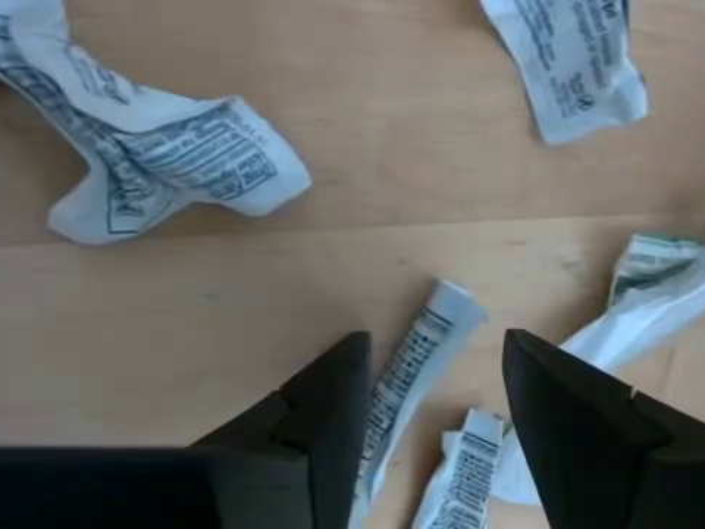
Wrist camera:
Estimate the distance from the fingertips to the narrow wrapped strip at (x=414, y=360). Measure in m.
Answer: I estimate 0.007 meters.
